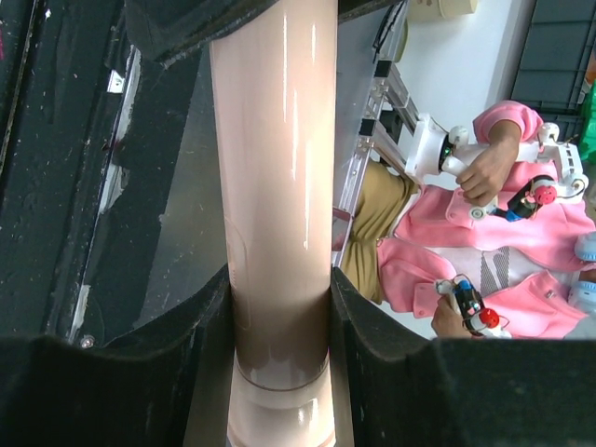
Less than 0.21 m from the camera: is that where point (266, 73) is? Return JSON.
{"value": true}
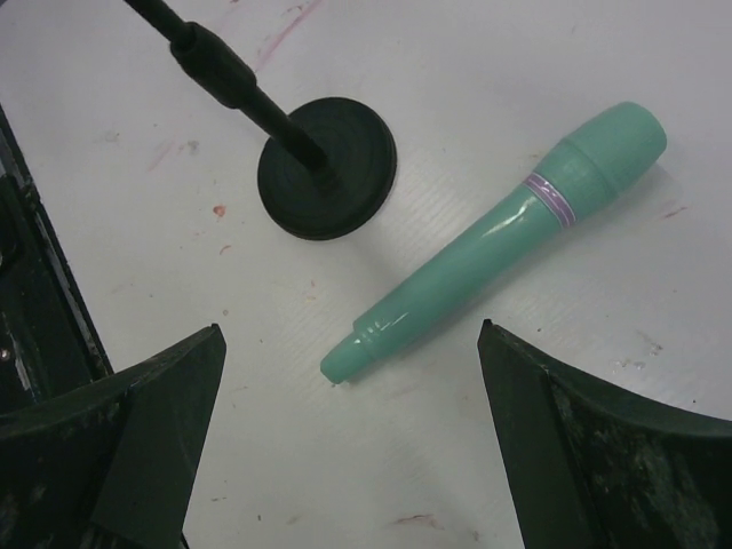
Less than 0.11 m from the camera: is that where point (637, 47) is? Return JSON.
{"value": false}
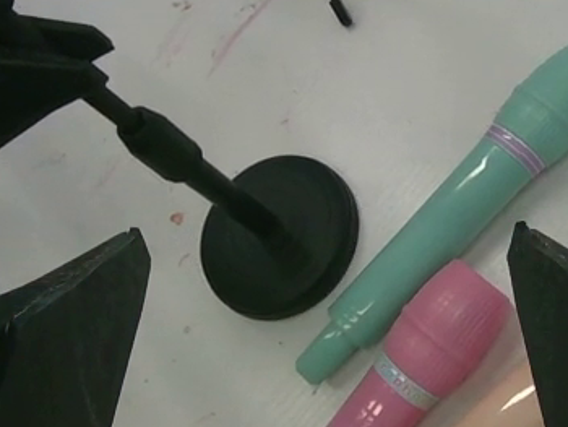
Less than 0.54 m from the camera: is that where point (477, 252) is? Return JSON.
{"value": true}
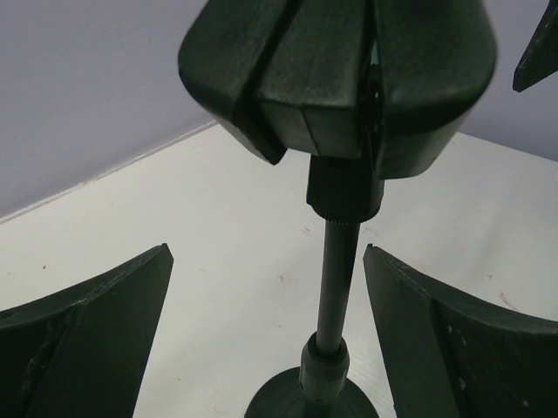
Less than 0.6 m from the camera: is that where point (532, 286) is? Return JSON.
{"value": true}
